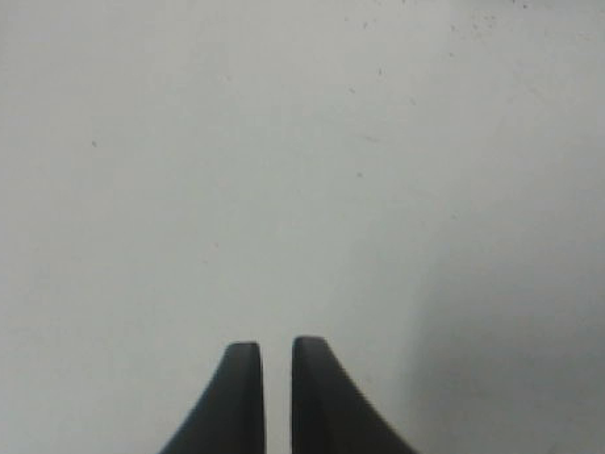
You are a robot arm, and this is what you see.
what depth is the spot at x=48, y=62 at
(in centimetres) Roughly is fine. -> 25cm
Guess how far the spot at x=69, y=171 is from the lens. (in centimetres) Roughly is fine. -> 24cm
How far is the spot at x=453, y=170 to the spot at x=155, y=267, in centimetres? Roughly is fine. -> 11cm
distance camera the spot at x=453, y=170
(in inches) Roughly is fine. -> 9in
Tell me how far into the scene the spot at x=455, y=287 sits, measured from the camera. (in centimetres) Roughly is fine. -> 22cm
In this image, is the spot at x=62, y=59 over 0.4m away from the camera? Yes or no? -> no
